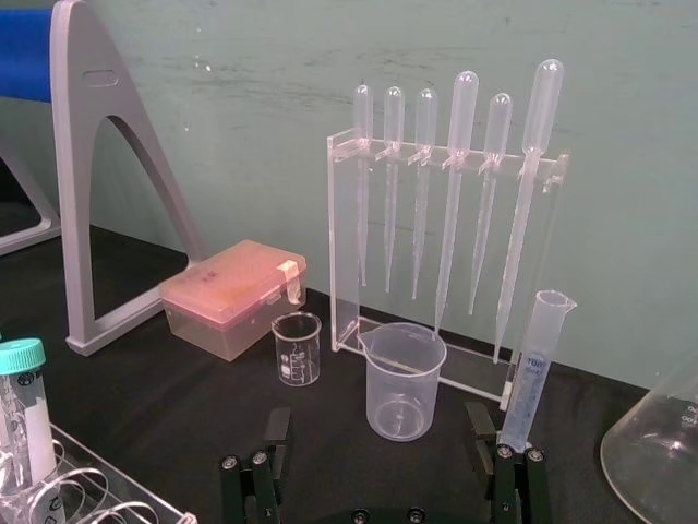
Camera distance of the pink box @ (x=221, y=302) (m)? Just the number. 0.361
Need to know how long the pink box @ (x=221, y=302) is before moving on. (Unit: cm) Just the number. 13.9
